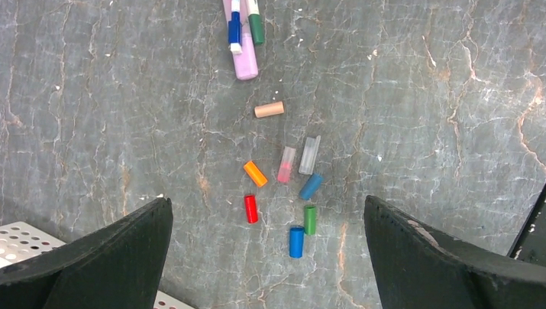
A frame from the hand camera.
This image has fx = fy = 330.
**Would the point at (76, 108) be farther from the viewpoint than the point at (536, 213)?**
Yes.

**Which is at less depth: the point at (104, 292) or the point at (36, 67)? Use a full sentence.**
From the camera's viewpoint, the closer of the point at (104, 292) and the point at (36, 67) is the point at (104, 292).

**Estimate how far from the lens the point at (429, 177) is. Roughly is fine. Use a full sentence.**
From the viewpoint of this photo, the point at (429, 177) is 35 cm away.

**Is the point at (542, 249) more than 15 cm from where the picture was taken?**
Yes.

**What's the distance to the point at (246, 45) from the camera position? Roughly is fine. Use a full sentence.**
The point at (246, 45) has a depth from the camera of 35 cm.

